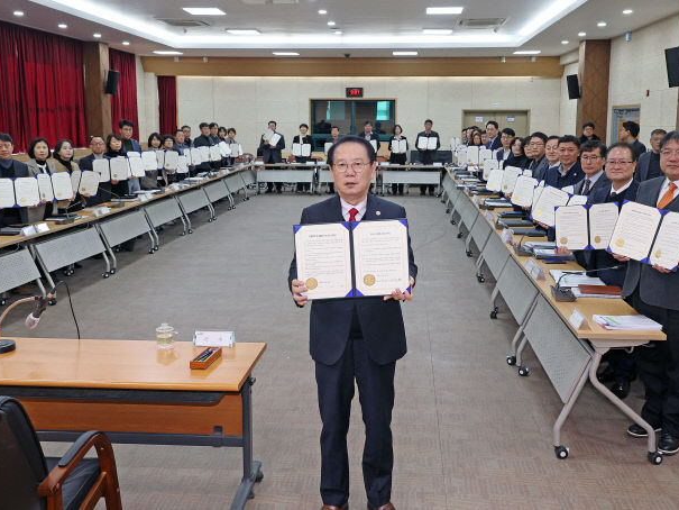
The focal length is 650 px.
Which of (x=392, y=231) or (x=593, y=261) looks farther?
(x=593, y=261)

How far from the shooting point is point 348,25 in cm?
1324

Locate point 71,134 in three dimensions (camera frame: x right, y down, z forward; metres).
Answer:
(-5.88, -2.65, 14.29)

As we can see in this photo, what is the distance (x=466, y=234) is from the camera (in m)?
9.64

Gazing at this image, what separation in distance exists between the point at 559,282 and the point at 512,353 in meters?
1.15

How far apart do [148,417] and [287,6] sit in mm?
9322

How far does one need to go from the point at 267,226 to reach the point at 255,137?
9166mm

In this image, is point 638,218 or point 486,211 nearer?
point 638,218

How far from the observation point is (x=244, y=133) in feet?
61.8

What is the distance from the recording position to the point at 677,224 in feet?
9.92

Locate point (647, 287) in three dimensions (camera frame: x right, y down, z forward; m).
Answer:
(1.53, 0.16, 3.23)

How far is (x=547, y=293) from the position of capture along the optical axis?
378 cm

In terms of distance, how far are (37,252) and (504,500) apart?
4.79 meters

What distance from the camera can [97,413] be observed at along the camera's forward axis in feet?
9.40

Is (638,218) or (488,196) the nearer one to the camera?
(638,218)

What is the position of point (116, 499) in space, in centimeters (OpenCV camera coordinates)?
(-80, 87, 232)

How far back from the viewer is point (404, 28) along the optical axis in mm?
13762

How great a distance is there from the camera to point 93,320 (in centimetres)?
553

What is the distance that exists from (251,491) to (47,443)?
1.27 m

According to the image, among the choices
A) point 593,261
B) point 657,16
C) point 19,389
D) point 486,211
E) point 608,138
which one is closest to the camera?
point 19,389

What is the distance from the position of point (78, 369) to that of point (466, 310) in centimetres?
389

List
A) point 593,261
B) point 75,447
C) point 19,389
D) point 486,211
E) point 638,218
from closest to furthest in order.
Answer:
point 75,447 < point 19,389 < point 638,218 < point 593,261 < point 486,211

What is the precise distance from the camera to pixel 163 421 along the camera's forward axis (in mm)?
2852
